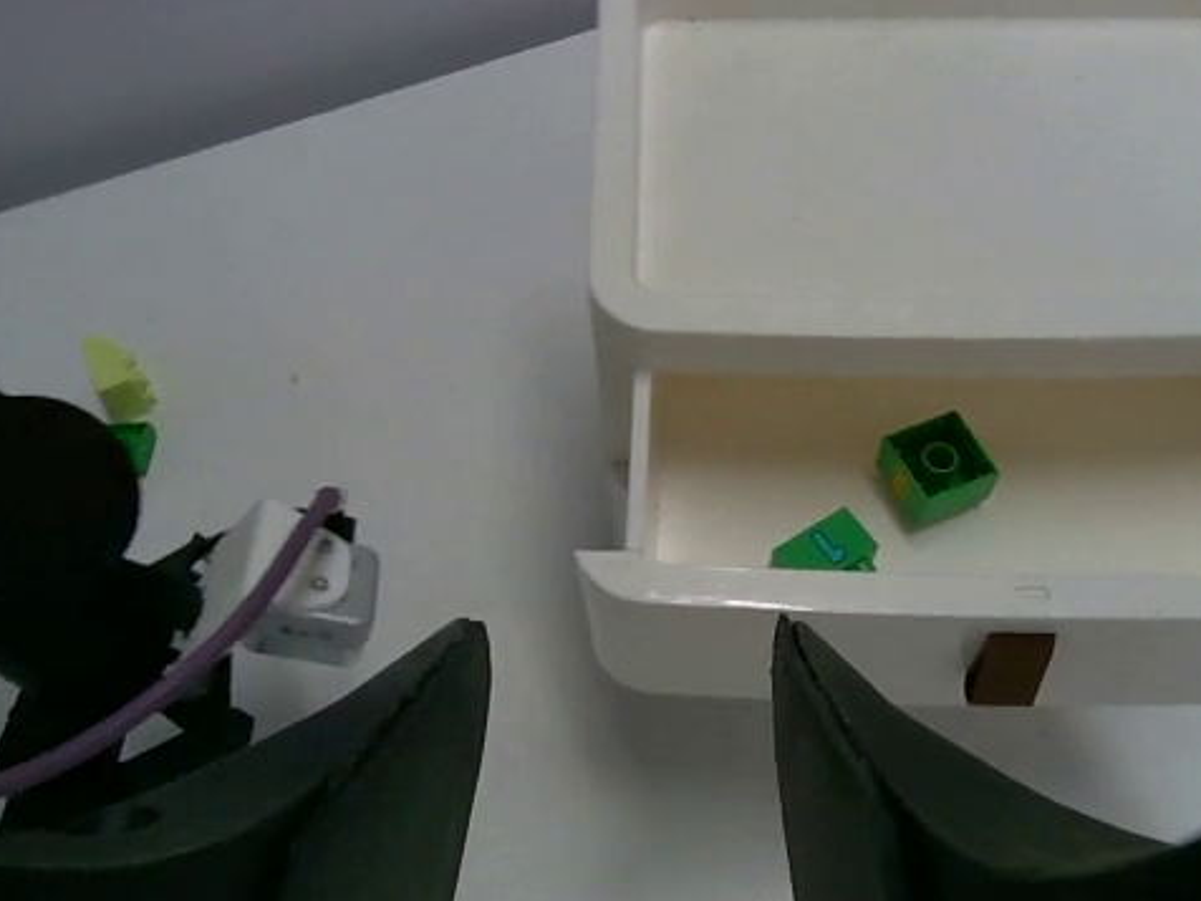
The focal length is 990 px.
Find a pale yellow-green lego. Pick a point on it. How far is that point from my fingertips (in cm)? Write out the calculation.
Where the fingertips would meet: at (630, 645), depth ≈ 14.9 cm
Pale yellow-green lego: at (119, 379), depth ≈ 58.6 cm
Forward = object depth - fingertip depth = 58.6 - 14.9 = 43.7 cm
Right of the fingertips ≈ -32.4 cm
Down from the fingertips ≈ -10.9 cm
Straight-line distance = √(forward² + right² + down²) = √(43.7² + (-32.4)² + (-10.9)²) = 55.5 cm
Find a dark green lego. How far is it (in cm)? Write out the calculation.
Pixel: (937, 468)
Edges: (916, 426), (960, 514)
Size in the image = √((960 - 916)² + (514 - 426)²) = 98 px
Real size ≈ 3.7 cm
Depth = focal length × real size / size in the image = 990 × 3.7 / 98 = 37.4 cm
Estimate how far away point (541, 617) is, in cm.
53.6
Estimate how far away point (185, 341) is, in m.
0.640
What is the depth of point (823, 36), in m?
0.403
